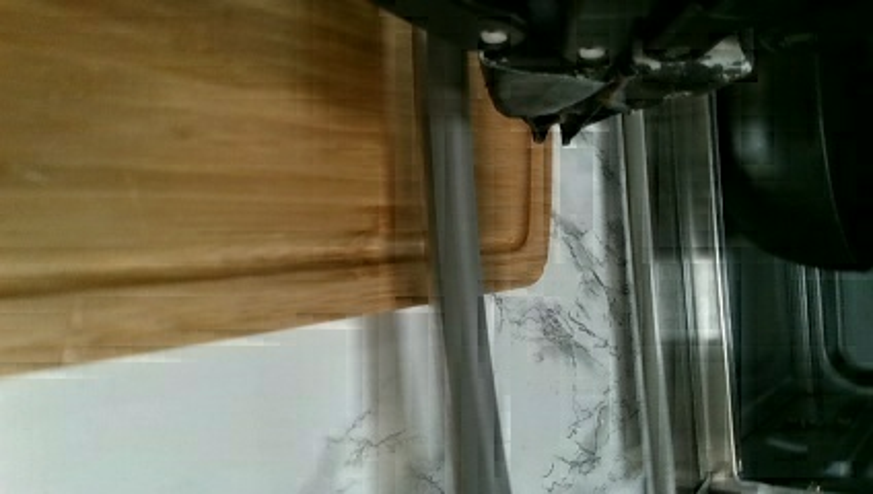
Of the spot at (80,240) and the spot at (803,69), the spot at (803,69) is higher.
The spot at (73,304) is 0.7 inches above the countertop.
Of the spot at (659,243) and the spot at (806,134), the spot at (659,243) is lower.
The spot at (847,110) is 4.3 inches above the countertop.
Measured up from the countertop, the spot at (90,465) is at 0.0 inches.
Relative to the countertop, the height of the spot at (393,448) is 0.0 inches.
